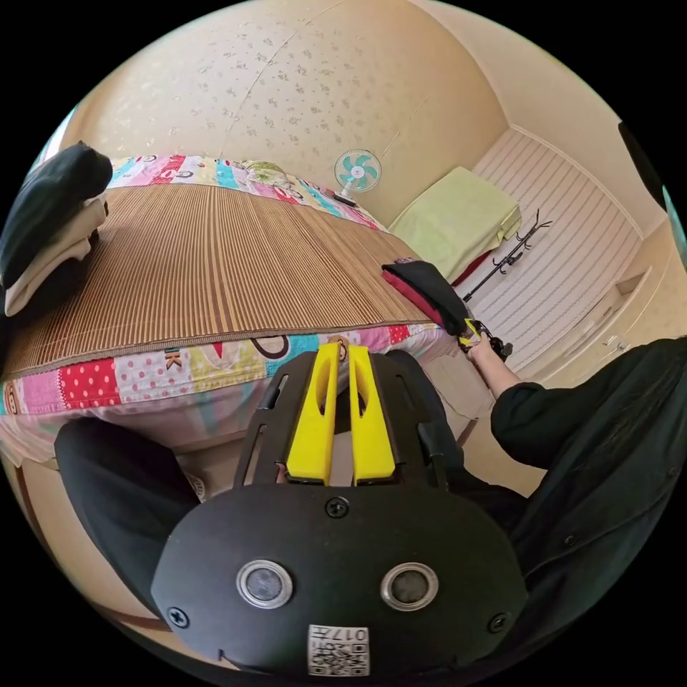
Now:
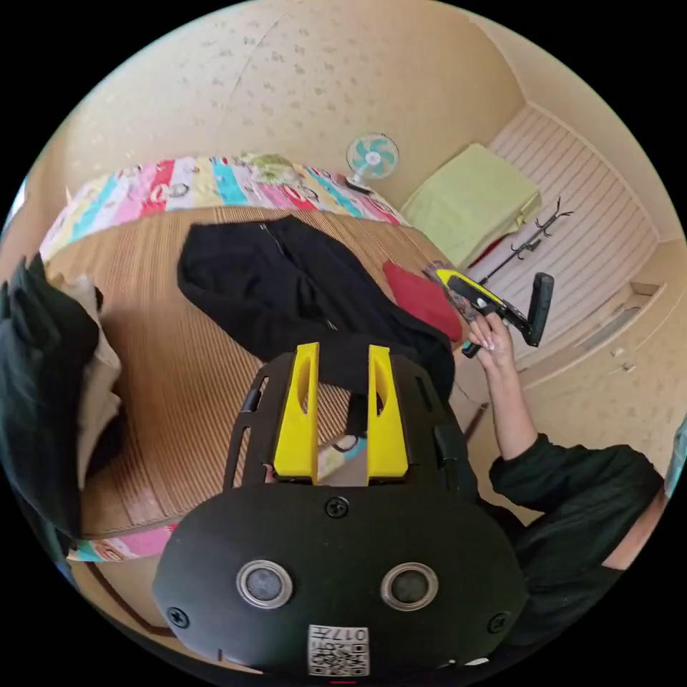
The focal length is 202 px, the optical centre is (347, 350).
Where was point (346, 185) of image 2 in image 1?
[333, 197]
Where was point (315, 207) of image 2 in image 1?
[297, 202]
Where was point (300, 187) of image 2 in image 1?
[288, 189]
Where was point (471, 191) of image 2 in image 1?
[454, 210]
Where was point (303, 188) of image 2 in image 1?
[290, 190]
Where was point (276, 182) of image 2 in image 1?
[268, 183]
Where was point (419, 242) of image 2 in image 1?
[396, 245]
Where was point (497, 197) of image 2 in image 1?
[478, 214]
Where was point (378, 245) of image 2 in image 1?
[351, 235]
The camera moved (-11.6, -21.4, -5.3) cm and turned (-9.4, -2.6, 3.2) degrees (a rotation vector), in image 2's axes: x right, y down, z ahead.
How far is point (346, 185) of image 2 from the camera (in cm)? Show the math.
Match in image 1: (333, 197)
Lens distortion: too large to triangulate
Depth ≈ 116.7 cm
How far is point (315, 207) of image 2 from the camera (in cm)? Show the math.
Match in image 1: (297, 202)
Lens distortion: too large to triangulate
Depth ≈ 79.0 cm
